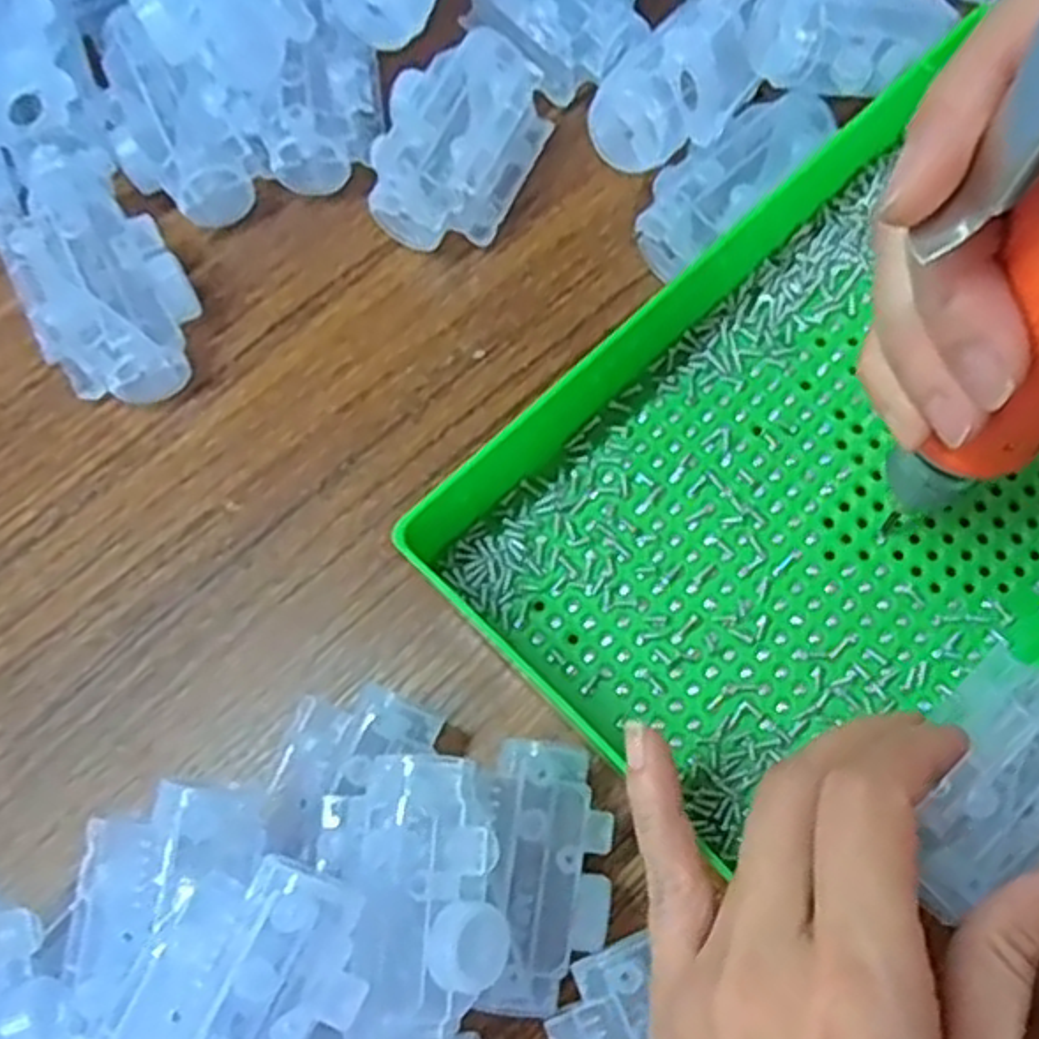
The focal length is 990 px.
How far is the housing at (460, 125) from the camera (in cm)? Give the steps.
Opposite edges: (477, 27), (478, 246)
True span ≈ 7.1 cm
Span in the image = √((478 - 477)² + (246 - 27)²) = 219 px
Distance = focal length × true span / span in the image = 990 × 7.1 / 219 = 32.1 cm
